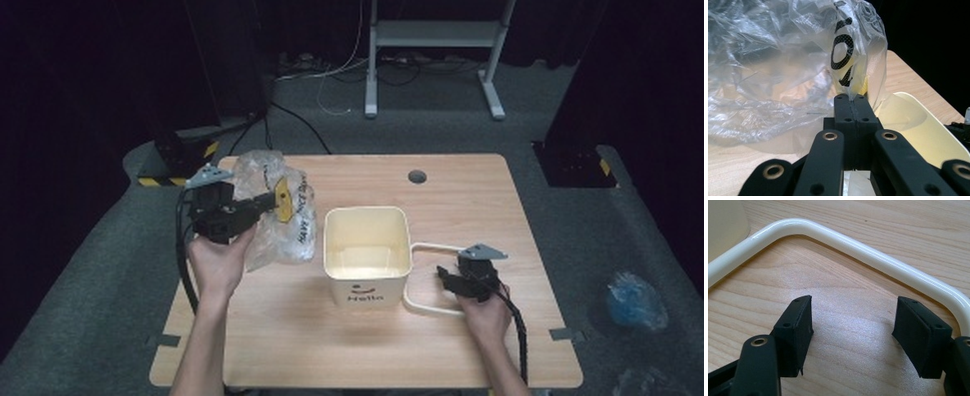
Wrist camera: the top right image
> Of the spot at pixel 851,64 and the spot at pixel 864,139, which lies nearer to the camera?
the spot at pixel 864,139
> Seen from the camera, which is farther off, the spot at pixel 863,49 or the spot at pixel 838,139?
the spot at pixel 863,49
> The spot at pixel 874,158 is it farther from camera than the spot at pixel 933,102?
no
> Quick one: depth of the spot at pixel 860,105?
around 4.0 inches
